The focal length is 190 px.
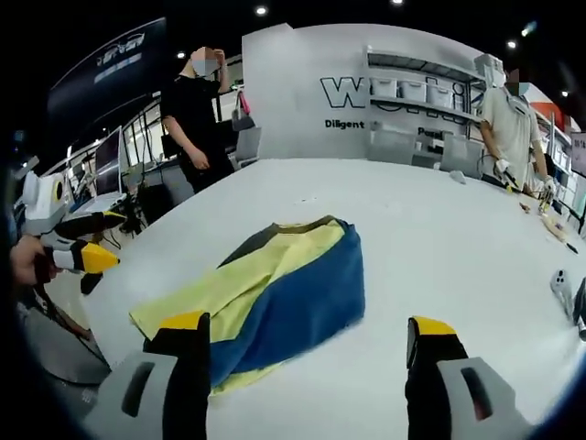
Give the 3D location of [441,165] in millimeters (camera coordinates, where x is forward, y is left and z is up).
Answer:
(1538, -1413, 653)

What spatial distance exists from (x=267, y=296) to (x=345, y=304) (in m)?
0.105

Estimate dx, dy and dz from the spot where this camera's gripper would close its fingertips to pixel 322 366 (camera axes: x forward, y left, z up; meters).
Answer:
(0.047, -0.010, -0.096)

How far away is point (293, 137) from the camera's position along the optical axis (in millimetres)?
2552

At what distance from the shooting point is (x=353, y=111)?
7.184 ft

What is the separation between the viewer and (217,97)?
2.891m

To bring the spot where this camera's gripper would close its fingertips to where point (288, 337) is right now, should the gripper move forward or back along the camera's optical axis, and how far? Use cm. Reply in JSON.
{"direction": "forward", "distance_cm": 7.8}

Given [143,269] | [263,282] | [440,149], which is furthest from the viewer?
[440,149]

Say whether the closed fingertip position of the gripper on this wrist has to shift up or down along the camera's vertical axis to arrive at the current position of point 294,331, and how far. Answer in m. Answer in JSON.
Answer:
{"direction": "down", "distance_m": 0.069}

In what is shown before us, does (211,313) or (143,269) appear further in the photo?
(143,269)

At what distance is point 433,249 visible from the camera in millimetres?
324

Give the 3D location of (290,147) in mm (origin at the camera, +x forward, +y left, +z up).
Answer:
(2629, 192, 1190)

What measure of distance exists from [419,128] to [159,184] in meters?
3.544

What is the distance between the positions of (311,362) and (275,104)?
2906mm

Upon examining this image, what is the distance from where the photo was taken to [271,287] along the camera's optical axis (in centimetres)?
26.3

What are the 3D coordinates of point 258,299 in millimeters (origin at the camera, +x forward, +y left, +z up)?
(244, 61, -94)

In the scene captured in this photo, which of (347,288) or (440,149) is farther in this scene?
(440,149)

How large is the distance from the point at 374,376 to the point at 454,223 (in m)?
0.440

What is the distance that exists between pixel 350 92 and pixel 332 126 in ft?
1.847

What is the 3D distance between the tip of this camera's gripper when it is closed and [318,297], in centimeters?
13.4

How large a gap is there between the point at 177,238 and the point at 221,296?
271 mm

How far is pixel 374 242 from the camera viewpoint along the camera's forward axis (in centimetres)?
36.3

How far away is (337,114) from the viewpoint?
226.6cm

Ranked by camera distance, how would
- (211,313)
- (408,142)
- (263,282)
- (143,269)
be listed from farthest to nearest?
(408,142) → (143,269) → (263,282) → (211,313)

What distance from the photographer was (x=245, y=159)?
2.058 metres

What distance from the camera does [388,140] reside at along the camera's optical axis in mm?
1665
